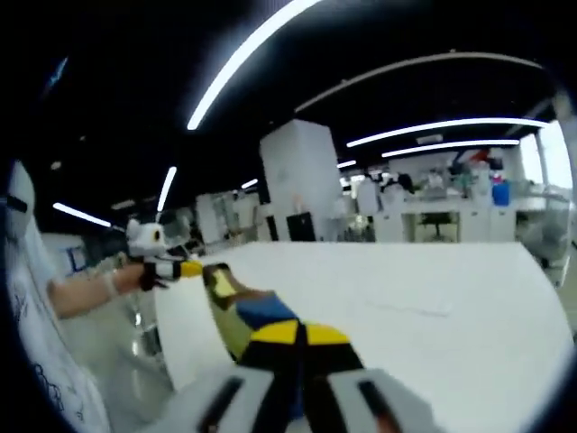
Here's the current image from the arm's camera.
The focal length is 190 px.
- From this vantage point, how far off is the spot at pixel (x=398, y=367)? Roughly is fine. Answer in a sentence.
- The spot at pixel (x=398, y=367) sits about 0.3 meters away.
- How much extra distance from the camera does the spot at pixel (x=196, y=134) have compared with the spot at pixel (x=327, y=271)? Roughly is fine. Answer in a sentence.
- The spot at pixel (x=196, y=134) is farther by 2.1 meters.
- how far past the spot at pixel (x=223, y=260) is the spot at pixel (x=279, y=172), depth-wise
Roughly is fine. Tell me briefly.
- About 1.8 meters.
